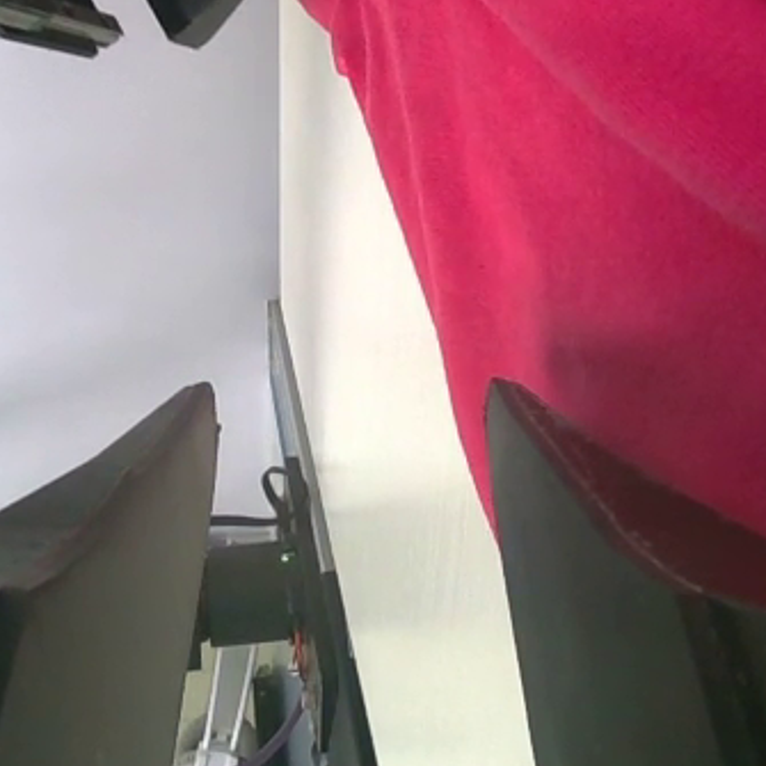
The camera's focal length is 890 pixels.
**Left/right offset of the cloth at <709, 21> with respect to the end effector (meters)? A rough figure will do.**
Right by 0.05 m

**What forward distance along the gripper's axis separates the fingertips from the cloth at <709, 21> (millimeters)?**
Roughly 22 mm

